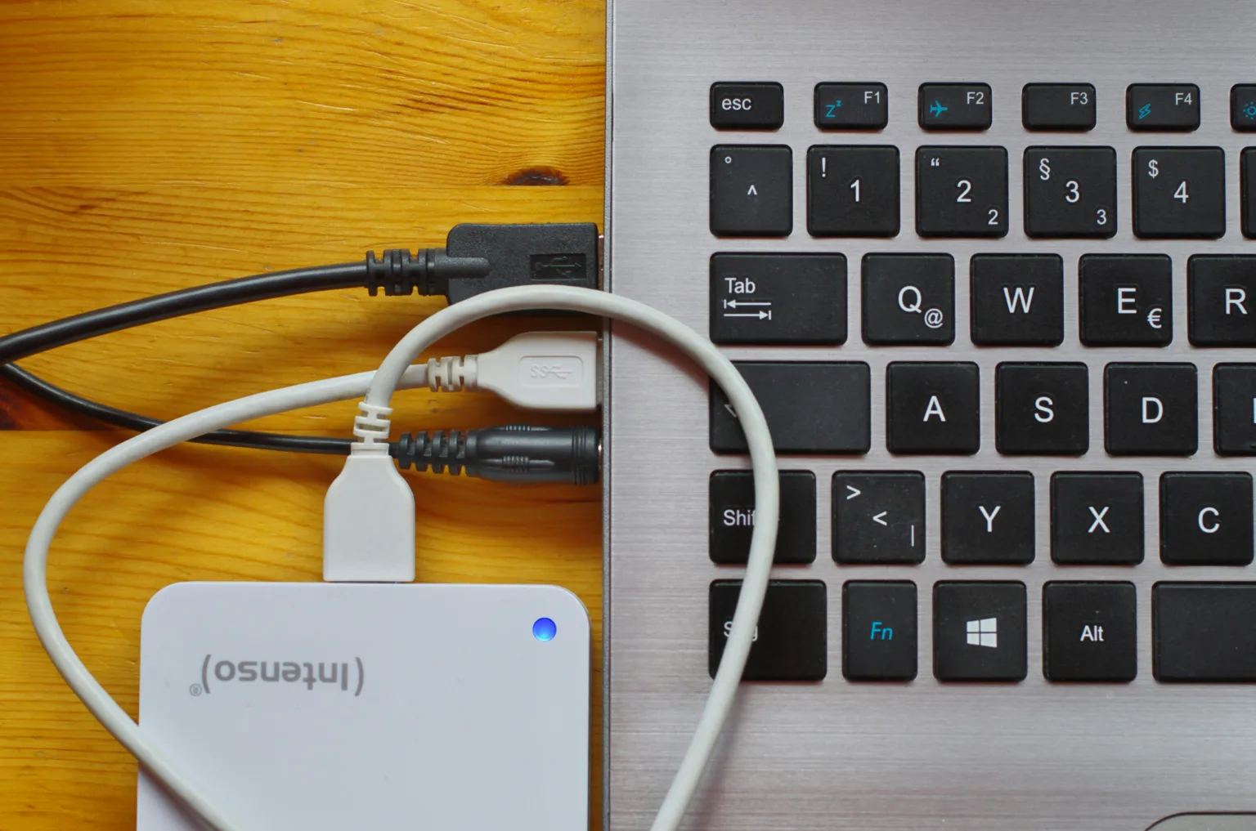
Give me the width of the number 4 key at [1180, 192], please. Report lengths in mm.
19
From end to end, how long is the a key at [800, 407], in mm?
27
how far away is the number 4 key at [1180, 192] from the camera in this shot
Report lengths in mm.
170
